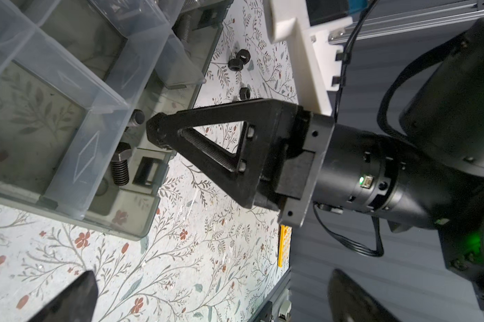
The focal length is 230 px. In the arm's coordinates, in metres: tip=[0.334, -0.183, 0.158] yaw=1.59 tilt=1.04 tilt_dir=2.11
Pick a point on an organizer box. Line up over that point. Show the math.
Organizer box: at (117, 212)
Where the gripper would land: (48, 220)
Offset right in the picture ≈ 0.053 m
Offset up in the picture ≈ -0.005 m, ignoring height (the point only appears above the landing spot because of the viewpoint)
Picture right, in the arm's axes = (cos(yaw), sin(yaw)) = (cos(1.59), sin(1.59)) = (-0.019, 1.000)
Picture up, in the arm's axes = (-sin(yaw), cos(yaw)) = (-1.000, -0.019)
Move = offset right * picture right + offset up * picture up = 0.053 * (-0.019, 1.000) + (-0.005) * (-1.000, -0.019) = (0.004, 0.053) m
Goal = tip + move = (0.334, -0.183) + (0.004, 0.053) = (0.338, -0.130) m
Length of the move = sqrt(0.004^2 + 0.053^2) = 0.053 m
Lined up already (within 0.02 m)? 0.053 >= 0.02, so no
